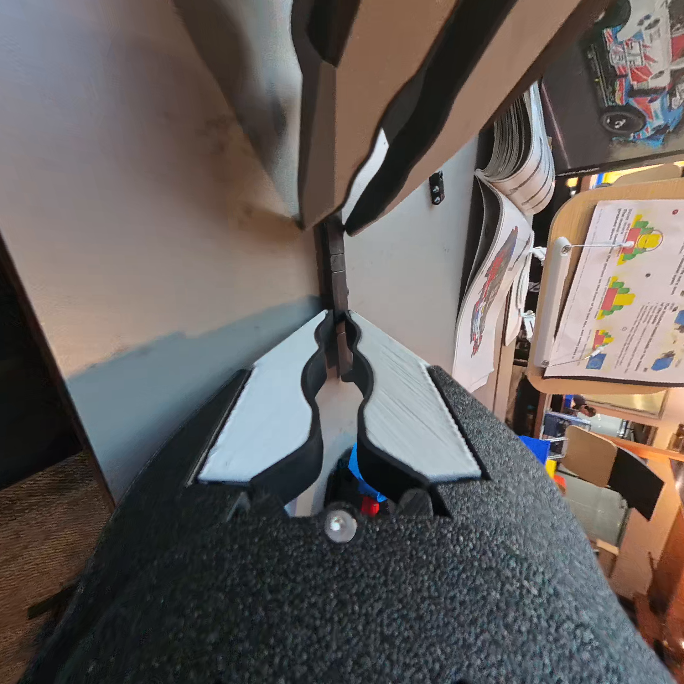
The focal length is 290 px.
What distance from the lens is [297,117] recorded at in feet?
0.40

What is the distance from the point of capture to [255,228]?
115mm

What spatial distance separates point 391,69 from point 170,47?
6.6 centimetres

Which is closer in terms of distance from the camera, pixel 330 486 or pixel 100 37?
pixel 100 37

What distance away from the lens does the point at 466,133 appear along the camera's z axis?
108 mm

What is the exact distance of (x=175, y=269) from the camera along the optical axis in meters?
0.10

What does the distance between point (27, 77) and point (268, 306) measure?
8.5 centimetres

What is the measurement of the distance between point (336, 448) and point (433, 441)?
0.12 m

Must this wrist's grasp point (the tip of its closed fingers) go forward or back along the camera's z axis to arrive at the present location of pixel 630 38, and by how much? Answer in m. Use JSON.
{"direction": "forward", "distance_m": 0.237}

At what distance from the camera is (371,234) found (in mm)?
176

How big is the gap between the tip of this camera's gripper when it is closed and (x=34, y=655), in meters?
1.05

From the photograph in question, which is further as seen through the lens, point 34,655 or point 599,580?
point 34,655

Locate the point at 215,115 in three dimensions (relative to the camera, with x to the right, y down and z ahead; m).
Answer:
(-0.043, -0.077, 0.097)

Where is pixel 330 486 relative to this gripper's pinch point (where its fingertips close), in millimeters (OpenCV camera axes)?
(-7, 104, 27)

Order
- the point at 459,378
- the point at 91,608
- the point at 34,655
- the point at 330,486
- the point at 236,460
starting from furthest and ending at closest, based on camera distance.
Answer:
the point at 34,655 > the point at 459,378 > the point at 330,486 > the point at 236,460 > the point at 91,608

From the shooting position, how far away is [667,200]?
39.2 cm

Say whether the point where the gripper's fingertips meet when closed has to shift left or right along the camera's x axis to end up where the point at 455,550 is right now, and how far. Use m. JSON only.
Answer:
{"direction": "right", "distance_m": 0.020}

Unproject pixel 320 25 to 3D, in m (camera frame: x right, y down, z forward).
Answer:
(-0.005, -0.076, 0.069)

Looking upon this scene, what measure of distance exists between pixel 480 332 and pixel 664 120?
0.37 metres

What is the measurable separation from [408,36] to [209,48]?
0.07 m

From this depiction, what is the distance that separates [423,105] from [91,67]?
9.9 cm

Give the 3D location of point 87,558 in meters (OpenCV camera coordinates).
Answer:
(-0.581, 0.494, 0.656)

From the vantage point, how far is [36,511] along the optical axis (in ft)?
1.90

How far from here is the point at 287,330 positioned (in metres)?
0.14

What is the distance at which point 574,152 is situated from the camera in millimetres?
445

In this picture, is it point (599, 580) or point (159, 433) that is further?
point (159, 433)

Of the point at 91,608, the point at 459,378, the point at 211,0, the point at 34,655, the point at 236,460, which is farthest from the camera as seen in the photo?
the point at 34,655
